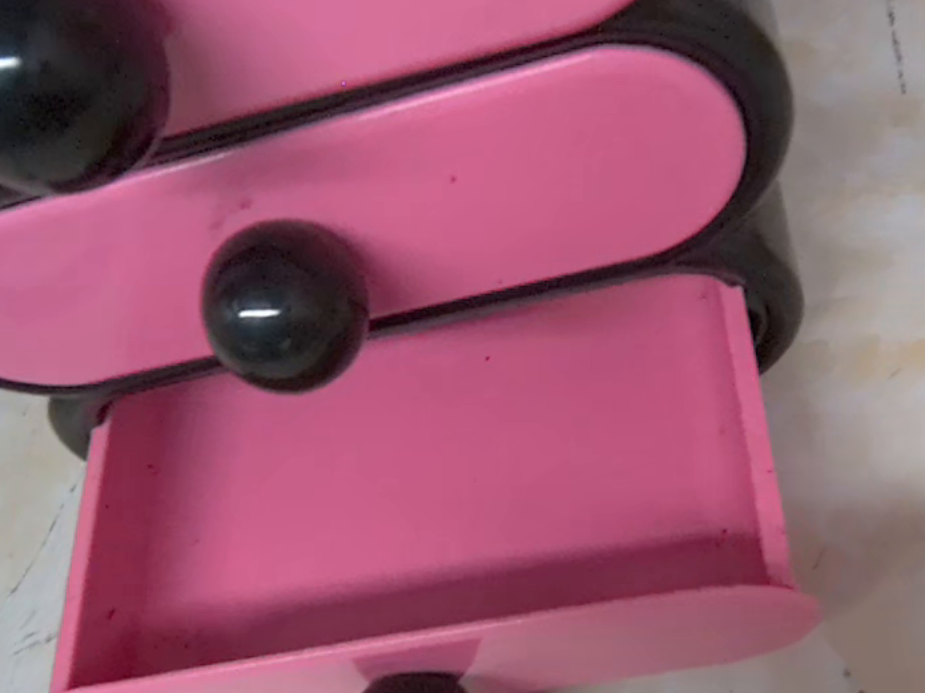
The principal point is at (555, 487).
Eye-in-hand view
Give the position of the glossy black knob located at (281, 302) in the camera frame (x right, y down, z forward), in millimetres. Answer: -55, -30, 166
